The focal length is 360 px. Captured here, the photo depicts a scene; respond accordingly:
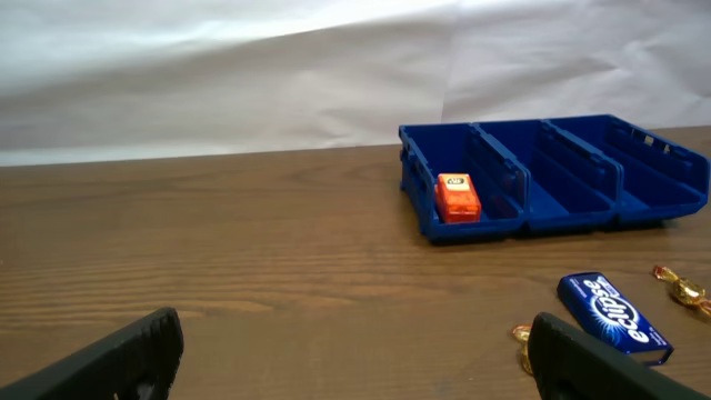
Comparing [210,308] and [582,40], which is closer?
[210,308]

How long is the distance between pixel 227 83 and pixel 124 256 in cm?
29.8

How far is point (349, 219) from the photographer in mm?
440

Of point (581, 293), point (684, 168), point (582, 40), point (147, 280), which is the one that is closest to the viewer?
point (581, 293)

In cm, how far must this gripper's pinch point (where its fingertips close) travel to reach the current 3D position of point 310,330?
22.2

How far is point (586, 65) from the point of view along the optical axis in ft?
1.885

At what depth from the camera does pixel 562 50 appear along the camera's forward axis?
55.9 centimetres

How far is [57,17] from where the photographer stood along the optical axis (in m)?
0.505

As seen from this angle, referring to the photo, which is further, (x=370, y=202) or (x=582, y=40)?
(x=582, y=40)

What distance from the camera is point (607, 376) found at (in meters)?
0.065

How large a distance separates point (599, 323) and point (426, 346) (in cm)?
13.2

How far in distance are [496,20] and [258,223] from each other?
449mm

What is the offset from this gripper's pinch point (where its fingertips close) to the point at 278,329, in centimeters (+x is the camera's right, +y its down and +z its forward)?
(-5.9, 7.3, 20.9)

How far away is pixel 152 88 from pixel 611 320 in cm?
63.7

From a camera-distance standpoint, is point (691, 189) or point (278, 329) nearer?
point (278, 329)

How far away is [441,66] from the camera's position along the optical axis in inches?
21.96

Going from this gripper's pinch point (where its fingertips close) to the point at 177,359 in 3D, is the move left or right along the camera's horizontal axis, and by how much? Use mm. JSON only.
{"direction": "left", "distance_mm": 48}

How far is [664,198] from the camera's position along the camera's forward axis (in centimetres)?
40.7

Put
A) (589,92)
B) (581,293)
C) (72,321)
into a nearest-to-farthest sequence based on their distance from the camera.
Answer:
(581,293) < (72,321) < (589,92)

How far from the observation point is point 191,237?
16.58 inches

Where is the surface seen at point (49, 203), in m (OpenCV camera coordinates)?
(-0.413, 0.004, 0.494)

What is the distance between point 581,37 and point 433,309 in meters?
0.507

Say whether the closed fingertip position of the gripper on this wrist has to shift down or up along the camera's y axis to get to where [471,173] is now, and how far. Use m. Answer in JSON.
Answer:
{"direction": "up", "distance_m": 0.071}

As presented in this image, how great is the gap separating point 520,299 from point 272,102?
1.463 ft

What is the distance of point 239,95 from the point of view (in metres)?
0.566

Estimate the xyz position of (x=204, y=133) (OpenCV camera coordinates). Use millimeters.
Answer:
(-237, -111, 597)

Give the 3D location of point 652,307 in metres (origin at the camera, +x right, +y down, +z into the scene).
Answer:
(0.265, 0.092, 0.310)
